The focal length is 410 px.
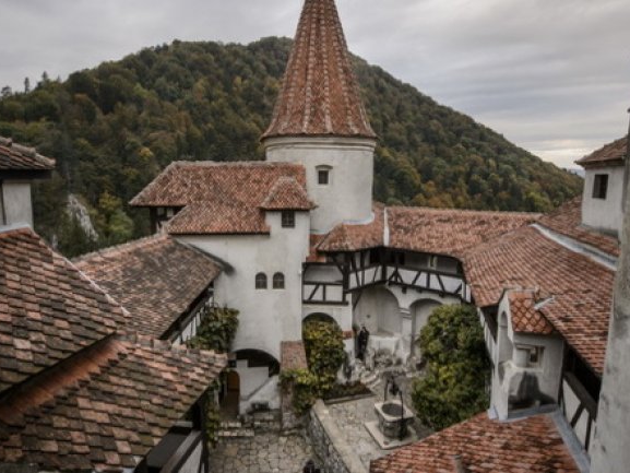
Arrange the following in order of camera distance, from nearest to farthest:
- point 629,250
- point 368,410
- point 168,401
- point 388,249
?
point 629,250 < point 168,401 < point 368,410 < point 388,249

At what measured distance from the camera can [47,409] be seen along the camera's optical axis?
4.33m

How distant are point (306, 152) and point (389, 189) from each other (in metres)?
30.2

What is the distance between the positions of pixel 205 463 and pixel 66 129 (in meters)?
48.4

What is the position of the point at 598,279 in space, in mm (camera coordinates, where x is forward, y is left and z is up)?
(8448, -5768, -865)

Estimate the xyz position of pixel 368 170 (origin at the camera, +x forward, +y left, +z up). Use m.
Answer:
(19.38, -2.52, 3.10)

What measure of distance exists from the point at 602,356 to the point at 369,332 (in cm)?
1597

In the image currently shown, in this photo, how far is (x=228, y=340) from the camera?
1628cm

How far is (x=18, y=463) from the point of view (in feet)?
11.7

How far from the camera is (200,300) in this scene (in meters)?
14.6

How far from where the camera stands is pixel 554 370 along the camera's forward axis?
766cm

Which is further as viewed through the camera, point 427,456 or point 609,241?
point 609,241

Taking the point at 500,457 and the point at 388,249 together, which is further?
the point at 388,249

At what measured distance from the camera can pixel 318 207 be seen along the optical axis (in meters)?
18.4

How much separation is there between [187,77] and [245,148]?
19.3m

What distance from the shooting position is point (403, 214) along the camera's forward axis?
2083cm

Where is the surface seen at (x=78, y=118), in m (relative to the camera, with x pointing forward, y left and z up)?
(49.19, 28.90, 14.38)

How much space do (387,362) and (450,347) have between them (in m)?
8.16

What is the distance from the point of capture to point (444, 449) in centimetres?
756

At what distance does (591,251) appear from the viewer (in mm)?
10055

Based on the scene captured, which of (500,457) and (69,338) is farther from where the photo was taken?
(500,457)

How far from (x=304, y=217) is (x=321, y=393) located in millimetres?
7058

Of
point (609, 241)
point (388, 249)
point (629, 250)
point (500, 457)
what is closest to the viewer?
point (629, 250)
